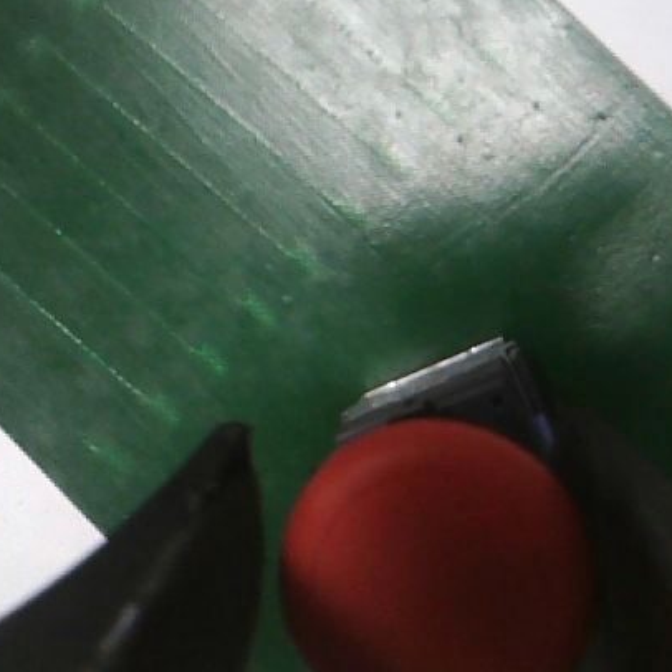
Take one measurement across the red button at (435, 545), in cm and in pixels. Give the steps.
Physical span ~ 3.4 cm
Opposite edges: (285, 545), (586, 545)
Span in the image = 586 - 285 = 301 px
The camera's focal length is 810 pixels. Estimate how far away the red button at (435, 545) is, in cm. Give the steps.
Distance from the camera = focal length * physical span / span in the image = 810 * 3.4 / 301 = 9.1 cm
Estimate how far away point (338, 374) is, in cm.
17.4
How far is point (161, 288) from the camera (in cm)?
17.8
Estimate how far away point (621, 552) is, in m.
0.08
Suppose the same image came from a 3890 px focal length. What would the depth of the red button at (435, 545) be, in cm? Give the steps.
Distance from the camera = focal length * physical span / span in the image = 3890 * 3.4 / 301 = 43.9 cm
